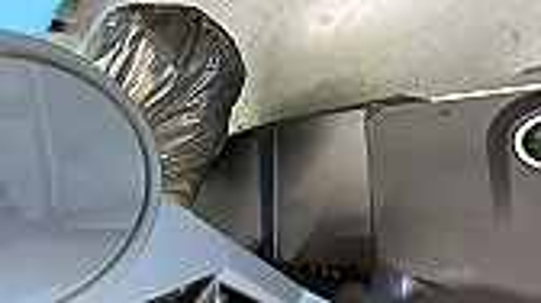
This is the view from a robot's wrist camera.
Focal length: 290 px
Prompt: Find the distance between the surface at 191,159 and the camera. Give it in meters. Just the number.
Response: 0.43

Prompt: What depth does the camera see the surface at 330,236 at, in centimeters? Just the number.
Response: 45

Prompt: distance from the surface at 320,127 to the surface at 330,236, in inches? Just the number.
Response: 7

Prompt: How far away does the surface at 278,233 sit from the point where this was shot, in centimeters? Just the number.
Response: 51

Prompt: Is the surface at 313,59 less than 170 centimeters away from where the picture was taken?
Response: Yep

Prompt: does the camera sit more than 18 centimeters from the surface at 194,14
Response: Yep

